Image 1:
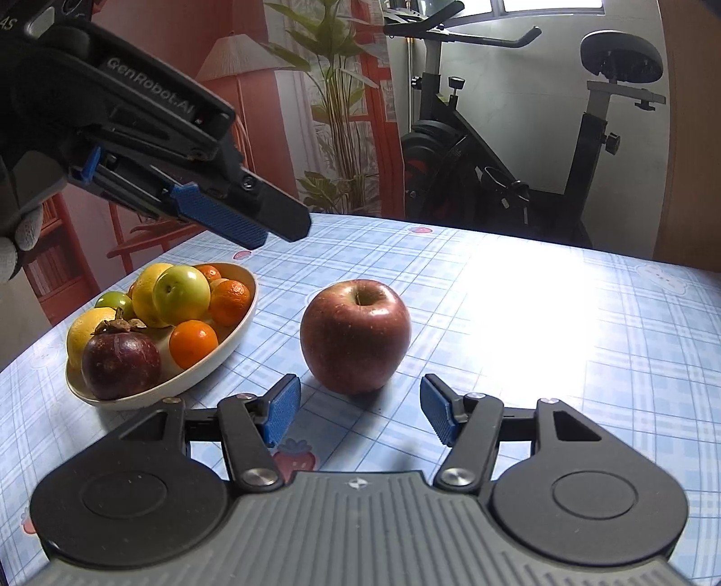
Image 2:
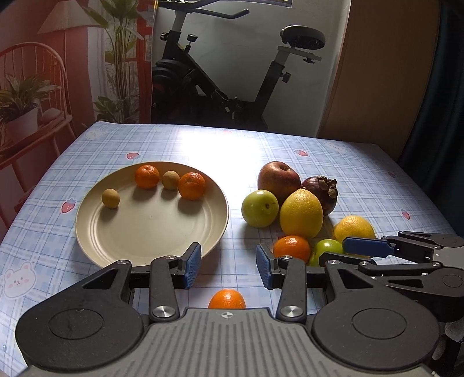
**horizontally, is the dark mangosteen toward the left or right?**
Right

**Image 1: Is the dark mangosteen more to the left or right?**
Left

